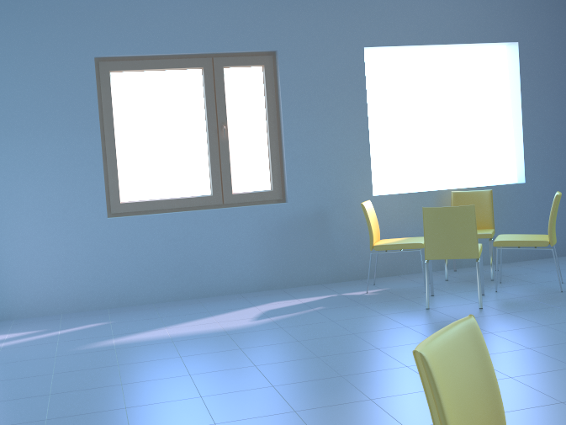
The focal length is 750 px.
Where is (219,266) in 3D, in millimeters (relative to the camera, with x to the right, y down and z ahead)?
(-516, 440, 6099)

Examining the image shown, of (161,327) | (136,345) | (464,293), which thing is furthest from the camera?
(464,293)

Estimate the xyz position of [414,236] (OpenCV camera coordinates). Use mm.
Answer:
(1145, 212, 6534)

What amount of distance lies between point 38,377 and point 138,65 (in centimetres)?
276

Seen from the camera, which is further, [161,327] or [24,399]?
[161,327]

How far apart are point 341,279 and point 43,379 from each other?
2.97 m

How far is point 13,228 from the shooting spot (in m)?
5.67

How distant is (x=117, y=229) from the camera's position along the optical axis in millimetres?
5871

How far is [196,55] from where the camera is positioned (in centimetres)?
603

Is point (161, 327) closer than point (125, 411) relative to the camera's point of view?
No

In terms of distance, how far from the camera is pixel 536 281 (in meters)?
5.83

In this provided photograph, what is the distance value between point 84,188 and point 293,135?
1.75m

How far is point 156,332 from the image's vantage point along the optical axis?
16.3 feet

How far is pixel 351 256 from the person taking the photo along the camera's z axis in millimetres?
6393

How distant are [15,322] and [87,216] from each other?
95 cm

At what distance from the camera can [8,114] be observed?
221 inches

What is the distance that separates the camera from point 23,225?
5686 mm

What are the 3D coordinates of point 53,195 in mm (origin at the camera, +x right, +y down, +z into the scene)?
(-1771, -130, 5731)

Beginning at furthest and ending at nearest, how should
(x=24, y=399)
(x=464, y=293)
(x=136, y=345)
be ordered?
(x=464, y=293) > (x=136, y=345) > (x=24, y=399)

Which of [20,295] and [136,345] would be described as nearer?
[136,345]

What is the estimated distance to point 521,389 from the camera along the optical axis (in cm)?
336

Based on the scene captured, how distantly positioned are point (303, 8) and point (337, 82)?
668 mm

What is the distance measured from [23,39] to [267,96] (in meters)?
1.95
